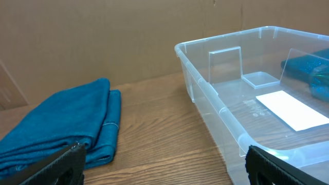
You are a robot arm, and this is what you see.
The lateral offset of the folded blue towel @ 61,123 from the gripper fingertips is 225 millimetres left.
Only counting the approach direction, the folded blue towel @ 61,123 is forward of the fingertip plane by 221 millimetres.
